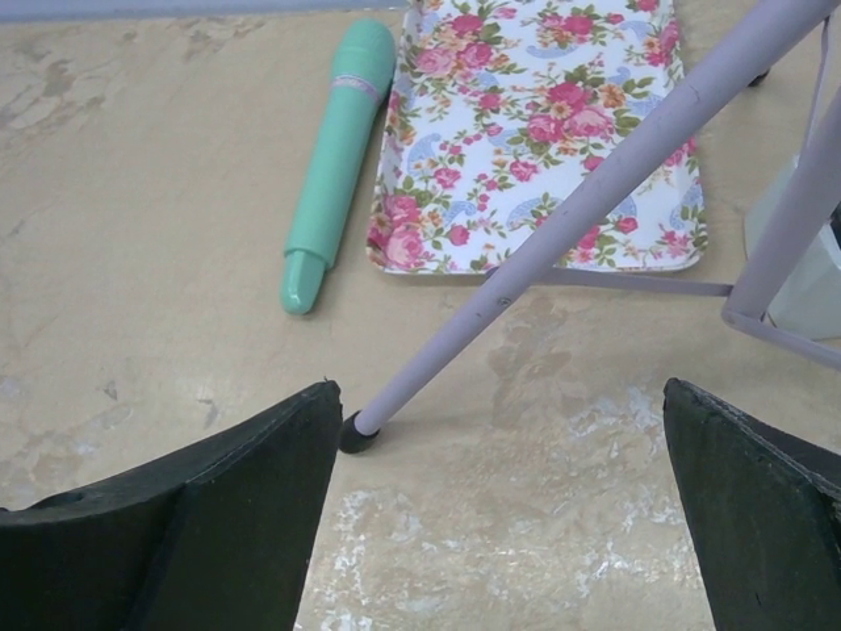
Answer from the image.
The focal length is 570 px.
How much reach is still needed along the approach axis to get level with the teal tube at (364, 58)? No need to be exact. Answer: 34 centimeters
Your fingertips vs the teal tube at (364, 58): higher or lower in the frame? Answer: lower
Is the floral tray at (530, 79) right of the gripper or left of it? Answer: right
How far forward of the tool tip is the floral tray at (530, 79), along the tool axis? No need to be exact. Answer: 35 centimeters
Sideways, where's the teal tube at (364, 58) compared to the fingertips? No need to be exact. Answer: left: 10 centimeters
